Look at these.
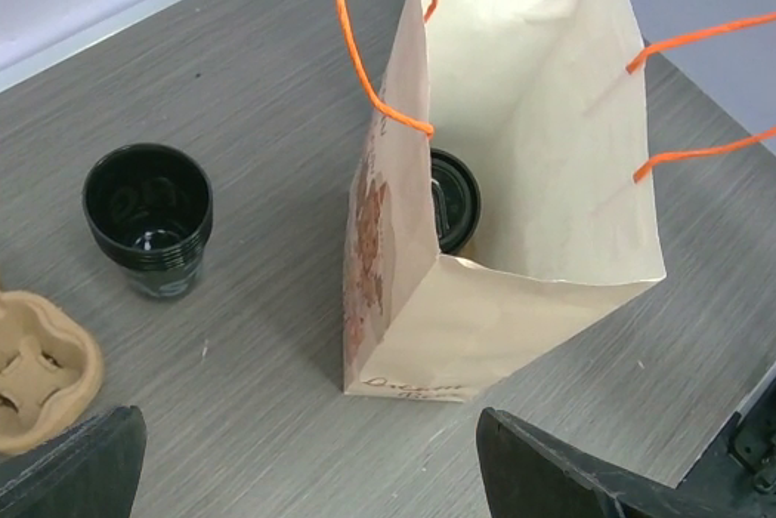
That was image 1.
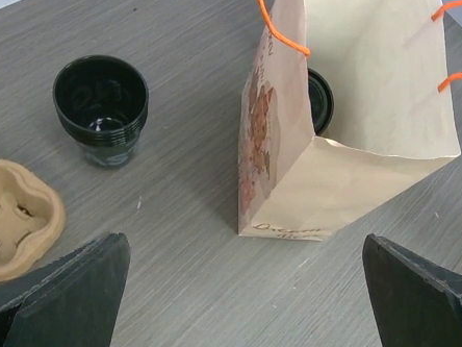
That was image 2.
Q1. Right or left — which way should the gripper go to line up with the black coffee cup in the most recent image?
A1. Right.

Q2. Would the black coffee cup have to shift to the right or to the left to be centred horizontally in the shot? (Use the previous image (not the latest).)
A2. Right.

